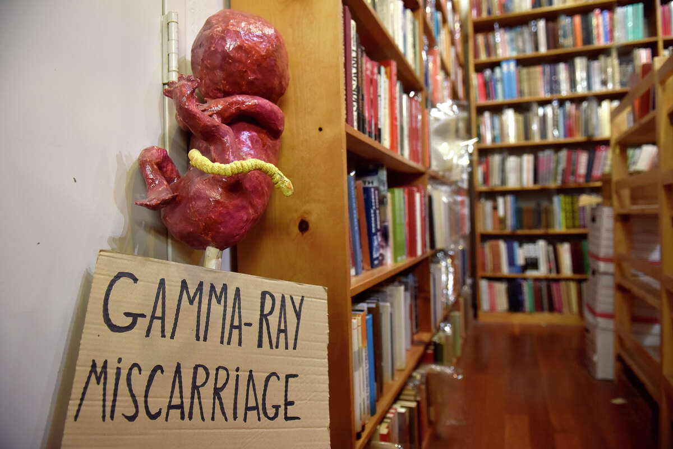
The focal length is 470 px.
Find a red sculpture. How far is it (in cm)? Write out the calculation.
Position in the image: (222, 131)
Endpoints: (194, 246), (251, 15)
Apparent size = sqrt((251 - 194)^2 + (246 - 15)^2) = 238 px
True size ≈ 39.1 cm
Distance from the camera = focal length * true size / apparent size = 470 * 39.1 / 238 = 77.2 cm
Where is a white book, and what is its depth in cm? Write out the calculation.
Position in the image: (397, 324)
Endpoints: (396, 284), (400, 369)
Apparent size = sqrt((400 - 396)^2 + (369 - 284)^2) = 85 px
True size ≈ 24.5 cm
Distance from the camera = focal length * true size / apparent size = 470 * 24.5 / 85 = 135.5 cm
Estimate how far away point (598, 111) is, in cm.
281.7
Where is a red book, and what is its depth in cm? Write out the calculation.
Position in the image: (347, 64)
Endpoints: (346, 6), (351, 126)
Apparent size = sqrt((351 - 346)^2 + (126 - 6)^2) = 120 px
True size ≈ 25.8 cm
Distance from the camera = focal length * true size / apparent size = 470 * 25.8 / 120 = 101.0 cm
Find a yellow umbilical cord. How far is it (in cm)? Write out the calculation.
Position in the image: (242, 169)
Endpoints: (188, 157), (290, 182)
Apparent size = sqrt((290 - 188)^2 + (182 - 157)^2) = 105 px
True size ≈ 15.9 cm
Distance from the camera = focal length * true size / apparent size = 470 * 15.9 / 105 = 71.2 cm
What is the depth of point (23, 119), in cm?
64.9
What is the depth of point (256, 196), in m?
0.776
